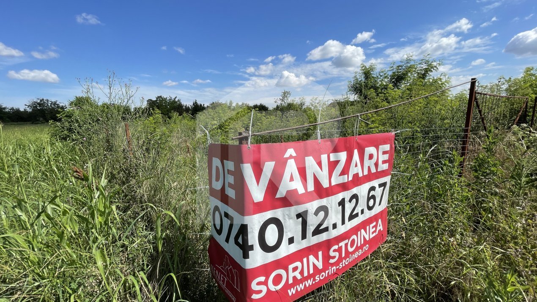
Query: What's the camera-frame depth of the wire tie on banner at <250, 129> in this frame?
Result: 1.14 m
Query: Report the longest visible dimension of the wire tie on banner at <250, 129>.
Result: 0.18 m
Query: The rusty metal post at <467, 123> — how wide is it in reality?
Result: 0.06 m
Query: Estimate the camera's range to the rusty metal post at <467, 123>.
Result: 2.50 m
